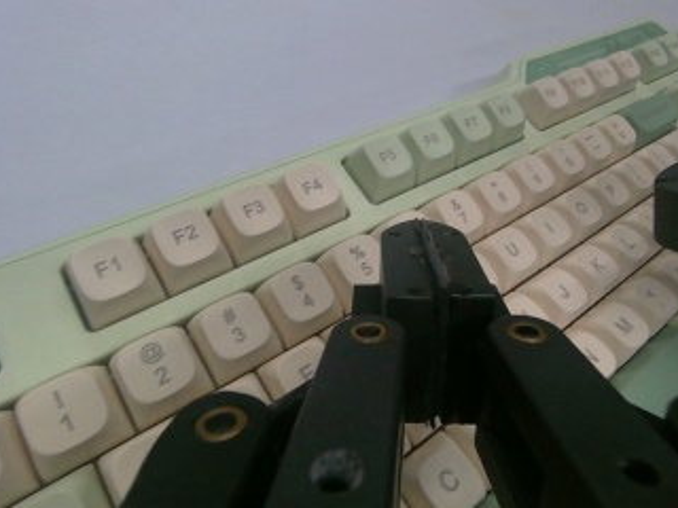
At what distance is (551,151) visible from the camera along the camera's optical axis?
161 mm

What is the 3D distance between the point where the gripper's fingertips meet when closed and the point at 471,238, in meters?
0.04

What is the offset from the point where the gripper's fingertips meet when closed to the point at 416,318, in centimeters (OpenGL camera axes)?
(-0.5, -0.4, 3.8)

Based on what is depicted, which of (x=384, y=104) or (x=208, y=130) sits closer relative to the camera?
(x=208, y=130)

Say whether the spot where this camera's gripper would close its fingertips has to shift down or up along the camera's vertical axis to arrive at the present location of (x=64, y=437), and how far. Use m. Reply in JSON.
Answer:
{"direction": "down", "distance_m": 0.029}

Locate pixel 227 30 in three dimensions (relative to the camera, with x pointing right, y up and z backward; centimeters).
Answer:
(-5.5, 11.1, -23.0)

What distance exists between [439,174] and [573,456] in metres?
0.12

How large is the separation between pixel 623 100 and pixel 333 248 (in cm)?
16.5

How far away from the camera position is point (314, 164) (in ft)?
0.45

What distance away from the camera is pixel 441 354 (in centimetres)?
7.5

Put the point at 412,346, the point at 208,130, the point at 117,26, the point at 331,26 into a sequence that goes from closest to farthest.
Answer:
the point at 412,346 < the point at 208,130 < the point at 117,26 < the point at 331,26

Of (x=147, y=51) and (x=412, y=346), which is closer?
(x=412, y=346)

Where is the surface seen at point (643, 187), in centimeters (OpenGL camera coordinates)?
(11.6, 2.6, -16.7)

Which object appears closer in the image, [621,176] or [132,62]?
[621,176]

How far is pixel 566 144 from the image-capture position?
165 mm

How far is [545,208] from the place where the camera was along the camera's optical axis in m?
0.15

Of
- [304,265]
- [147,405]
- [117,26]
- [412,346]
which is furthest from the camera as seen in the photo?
[117,26]

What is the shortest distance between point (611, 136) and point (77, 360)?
19.4 cm

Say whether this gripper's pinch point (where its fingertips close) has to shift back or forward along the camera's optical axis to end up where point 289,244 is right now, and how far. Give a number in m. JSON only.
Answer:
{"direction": "forward", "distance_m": 0.020}

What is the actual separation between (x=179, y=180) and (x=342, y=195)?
0.07 m

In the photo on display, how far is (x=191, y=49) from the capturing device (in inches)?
8.59

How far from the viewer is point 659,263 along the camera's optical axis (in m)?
0.15

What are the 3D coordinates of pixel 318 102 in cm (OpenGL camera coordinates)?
(-0.9, 7.0, -21.3)

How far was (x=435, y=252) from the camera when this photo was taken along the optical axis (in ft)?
0.27

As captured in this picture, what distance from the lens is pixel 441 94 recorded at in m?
0.23

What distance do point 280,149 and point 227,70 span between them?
0.175 ft

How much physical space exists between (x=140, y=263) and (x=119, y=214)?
0.06 m
